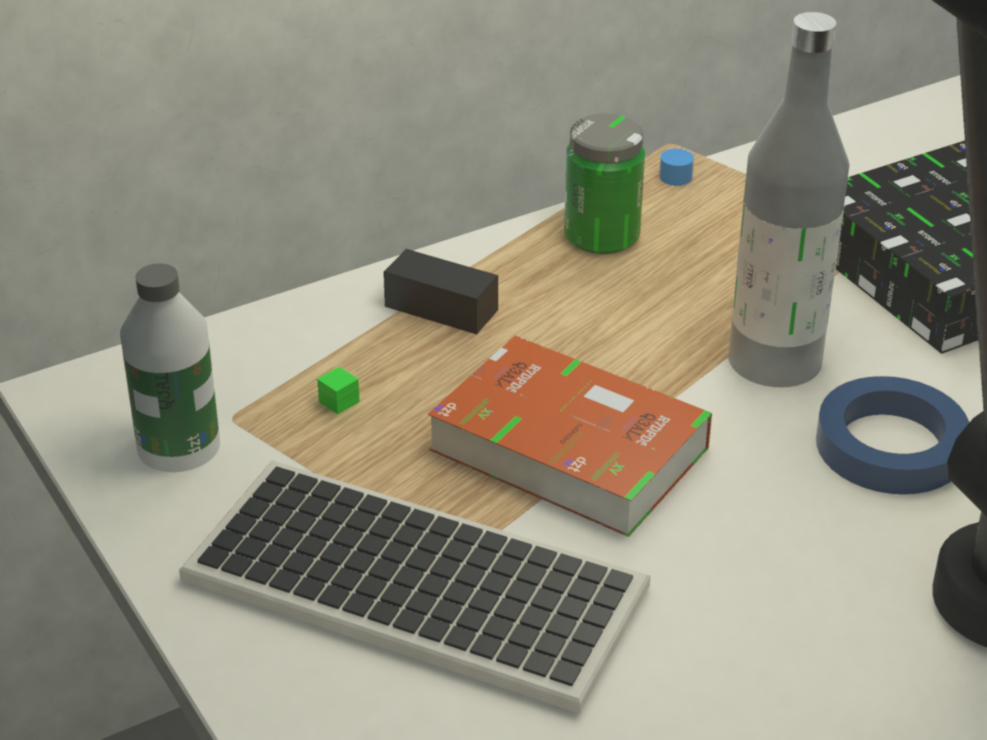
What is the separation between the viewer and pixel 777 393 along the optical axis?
146.8 centimetres

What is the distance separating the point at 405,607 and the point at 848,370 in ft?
1.47

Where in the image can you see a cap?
[676,167]

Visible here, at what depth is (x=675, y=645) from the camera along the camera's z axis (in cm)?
124.8

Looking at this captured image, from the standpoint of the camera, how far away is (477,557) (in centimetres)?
129.2

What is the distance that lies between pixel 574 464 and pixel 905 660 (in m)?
0.27

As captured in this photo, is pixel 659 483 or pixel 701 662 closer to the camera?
pixel 701 662

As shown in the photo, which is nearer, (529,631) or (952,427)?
(529,631)

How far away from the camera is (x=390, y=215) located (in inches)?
79.30

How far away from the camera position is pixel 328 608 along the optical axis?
125.6cm

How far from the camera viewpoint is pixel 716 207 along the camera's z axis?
1.69 meters

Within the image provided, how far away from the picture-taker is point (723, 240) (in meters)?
1.64

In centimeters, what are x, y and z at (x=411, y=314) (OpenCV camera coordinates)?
(-6.8, -4.6, 155.1)

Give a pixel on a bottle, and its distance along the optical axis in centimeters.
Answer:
(791, 223), 138.1 centimeters

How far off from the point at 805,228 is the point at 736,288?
0.09 meters

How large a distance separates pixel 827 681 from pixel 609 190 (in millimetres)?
520

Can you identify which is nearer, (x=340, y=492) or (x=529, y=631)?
(x=529, y=631)

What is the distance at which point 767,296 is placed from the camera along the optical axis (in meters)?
1.43

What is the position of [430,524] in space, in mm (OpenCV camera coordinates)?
(-45, 111, 1323)
